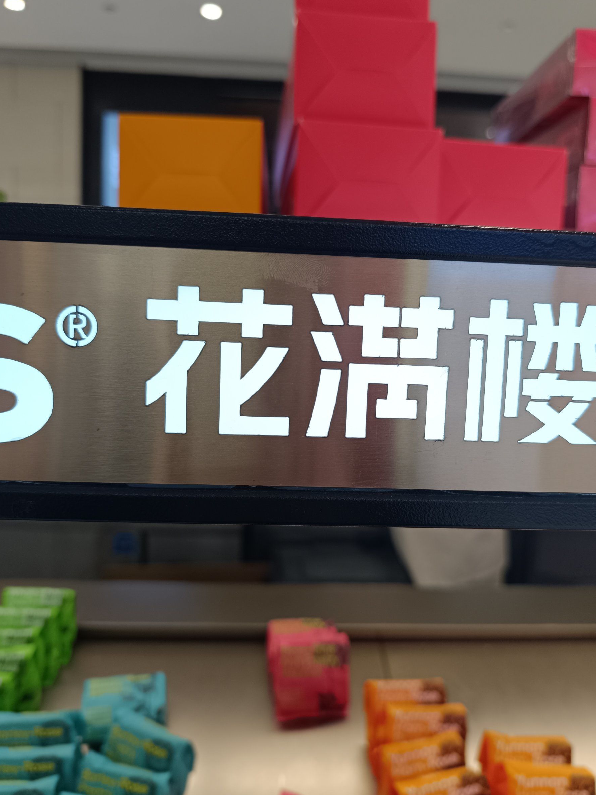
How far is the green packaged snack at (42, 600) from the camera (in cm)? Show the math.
Edges: (4, 587), (74, 640)
Physical span ≈ 11.0 cm
Apparent span = √((74 - 4)² + (640 - 587)²) = 88 px
Focal length ≈ 630 px
Distance from the camera = focal length × physical span / apparent span = 630 × 11.0 / 88 = 78.8 cm
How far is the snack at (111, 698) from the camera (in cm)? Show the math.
Edges: (81, 708), (166, 708)
Physical span ≈ 9.3 cm
Apparent span = 166 - 81 = 85 px
Distance from the camera = focal length × physical span / apparent span = 630 × 9.3 / 85 = 68.9 cm
